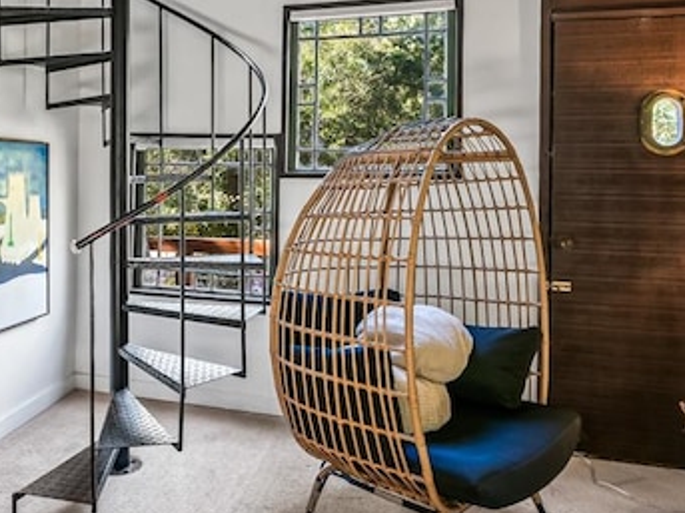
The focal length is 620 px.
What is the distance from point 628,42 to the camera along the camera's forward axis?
3329mm

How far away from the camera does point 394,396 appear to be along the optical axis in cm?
227

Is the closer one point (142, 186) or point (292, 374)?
point (292, 374)

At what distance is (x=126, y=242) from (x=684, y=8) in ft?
10.3

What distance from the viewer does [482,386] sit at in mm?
2815

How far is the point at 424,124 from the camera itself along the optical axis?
103 inches

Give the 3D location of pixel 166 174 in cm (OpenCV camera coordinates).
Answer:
(-108, -50, 363)

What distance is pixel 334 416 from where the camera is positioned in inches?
97.1

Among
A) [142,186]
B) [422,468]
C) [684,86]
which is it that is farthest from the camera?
[142,186]

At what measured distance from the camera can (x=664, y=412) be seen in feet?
11.6

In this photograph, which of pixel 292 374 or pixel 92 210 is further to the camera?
pixel 92 210

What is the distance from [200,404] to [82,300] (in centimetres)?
108

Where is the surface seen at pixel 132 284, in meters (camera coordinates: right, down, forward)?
(-1.37, 0.17, 3.94)

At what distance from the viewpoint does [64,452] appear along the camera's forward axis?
3.28m

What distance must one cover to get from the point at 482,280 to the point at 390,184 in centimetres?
143

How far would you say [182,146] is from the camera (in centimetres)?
386

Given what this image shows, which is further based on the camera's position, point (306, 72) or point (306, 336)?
point (306, 72)

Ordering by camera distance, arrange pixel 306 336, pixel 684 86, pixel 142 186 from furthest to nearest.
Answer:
pixel 142 186 → pixel 684 86 → pixel 306 336

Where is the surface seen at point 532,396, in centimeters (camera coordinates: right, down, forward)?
(100, 73, 360)

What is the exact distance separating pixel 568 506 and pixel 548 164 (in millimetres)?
1664

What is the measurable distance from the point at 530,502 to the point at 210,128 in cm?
262

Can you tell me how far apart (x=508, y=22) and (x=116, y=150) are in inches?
88.6

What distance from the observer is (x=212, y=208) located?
3.98m
